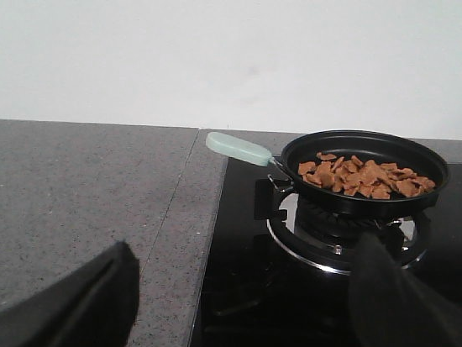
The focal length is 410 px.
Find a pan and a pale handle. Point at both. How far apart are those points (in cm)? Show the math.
Pan: pixel (381, 147), depth ~ 48.9 cm
Pale handle: pixel (226, 144), depth ~ 38.2 cm
Difference across the image ~ 17.7 cm
Depth difference = 48.9 - 38.2 = 10.7 cm
Straight-line distance = sqrt(difference across the image**2 + depth difference**2) = sqrt(17.7**2 + 10.7**2) = 20.7 cm
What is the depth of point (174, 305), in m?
0.368
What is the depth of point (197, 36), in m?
0.640
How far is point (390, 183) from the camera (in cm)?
41.9
